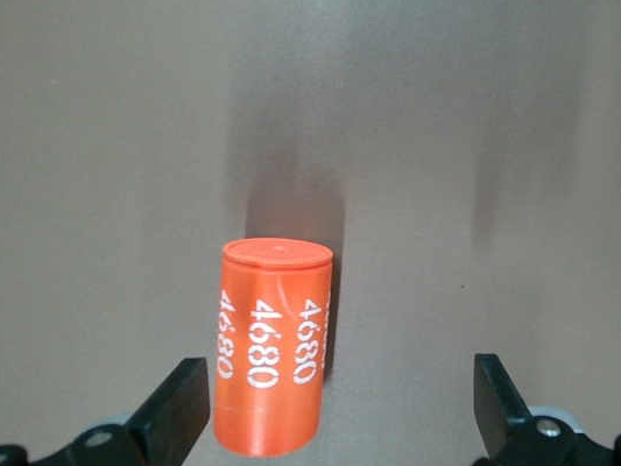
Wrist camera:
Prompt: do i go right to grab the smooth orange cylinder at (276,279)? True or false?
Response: False.

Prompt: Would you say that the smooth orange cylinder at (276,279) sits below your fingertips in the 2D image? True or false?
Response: False.

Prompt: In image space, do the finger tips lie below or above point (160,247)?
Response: Below.

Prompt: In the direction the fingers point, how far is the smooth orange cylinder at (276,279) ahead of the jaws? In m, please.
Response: 0.007 m.

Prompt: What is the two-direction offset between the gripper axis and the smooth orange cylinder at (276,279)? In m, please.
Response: Left by 0.025 m, up by 0.031 m.

